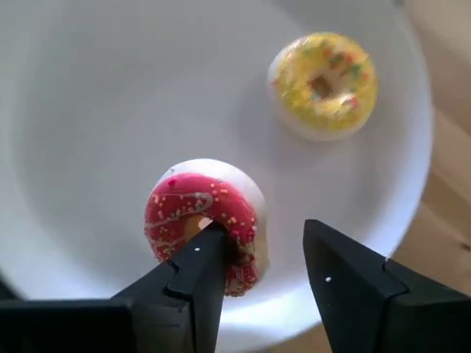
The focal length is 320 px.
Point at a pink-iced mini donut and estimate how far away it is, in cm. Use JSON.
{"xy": [195, 212], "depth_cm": 9.8}
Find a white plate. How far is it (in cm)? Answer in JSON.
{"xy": [37, 147], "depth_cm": 14.1}
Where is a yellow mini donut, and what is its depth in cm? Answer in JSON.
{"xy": [323, 83], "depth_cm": 14.1}
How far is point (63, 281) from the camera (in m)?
0.121
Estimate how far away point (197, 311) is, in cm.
6.3
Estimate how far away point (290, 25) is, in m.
0.155
